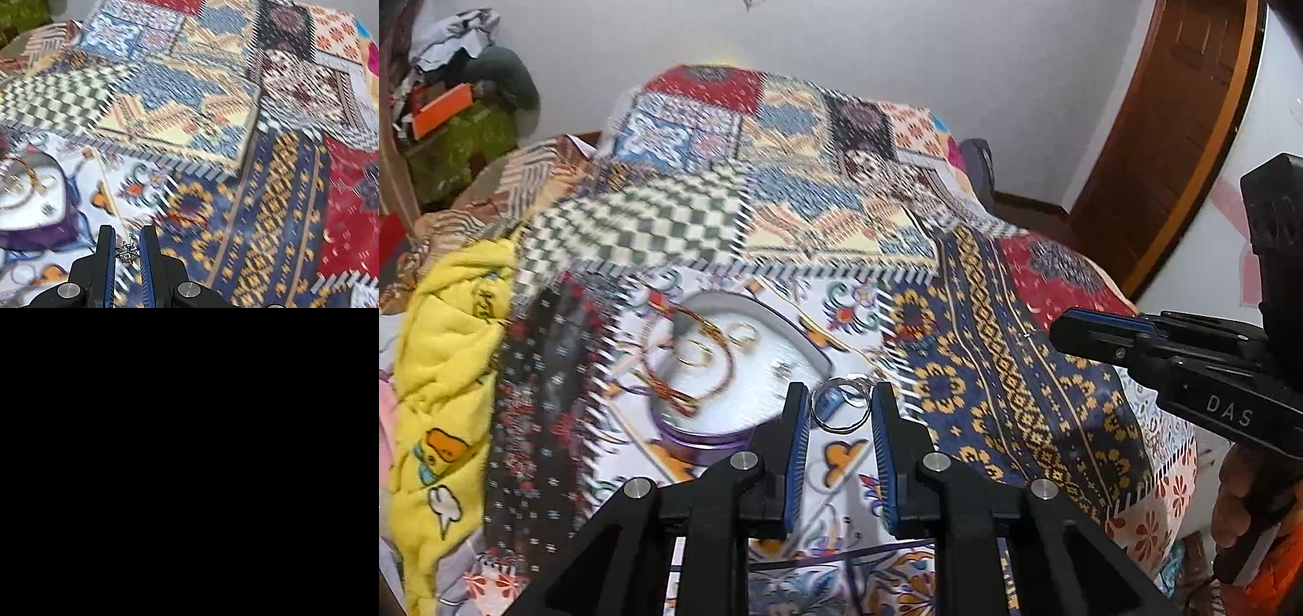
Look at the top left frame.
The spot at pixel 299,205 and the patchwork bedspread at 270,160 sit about 5.2 cm from each other.
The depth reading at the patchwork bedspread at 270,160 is 26.8 cm.
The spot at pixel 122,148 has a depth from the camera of 29.2 cm.
